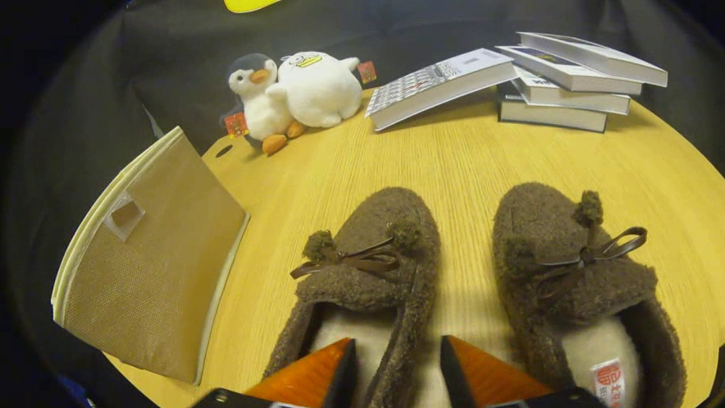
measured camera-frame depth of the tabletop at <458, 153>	31.6 cm
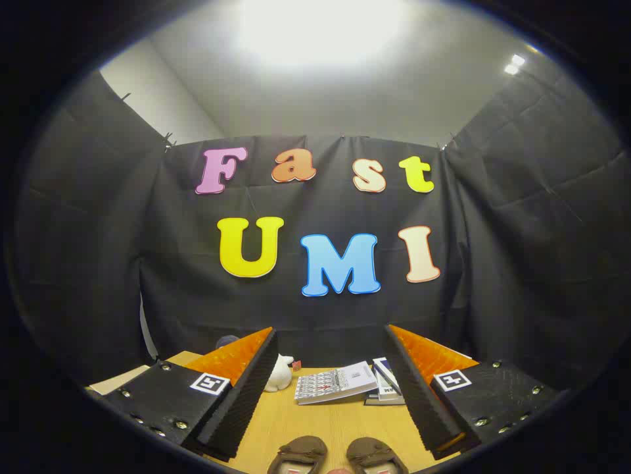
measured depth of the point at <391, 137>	211.8 cm
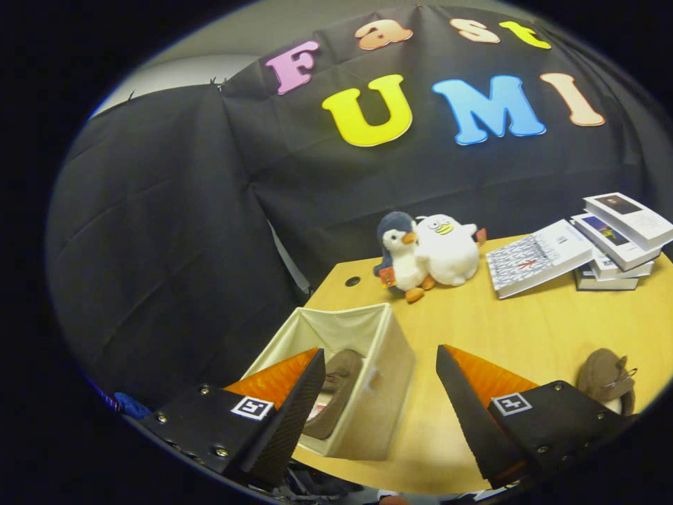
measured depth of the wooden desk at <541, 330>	27.0 cm
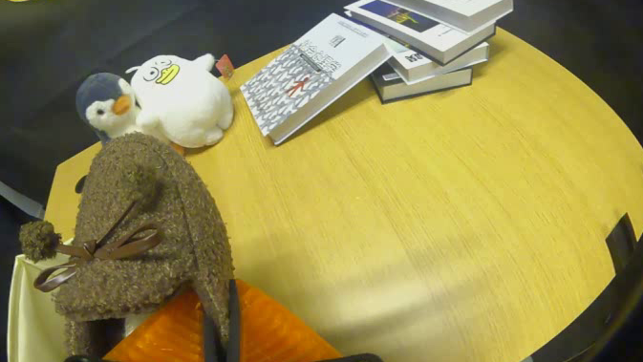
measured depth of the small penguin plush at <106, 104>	37.5 cm
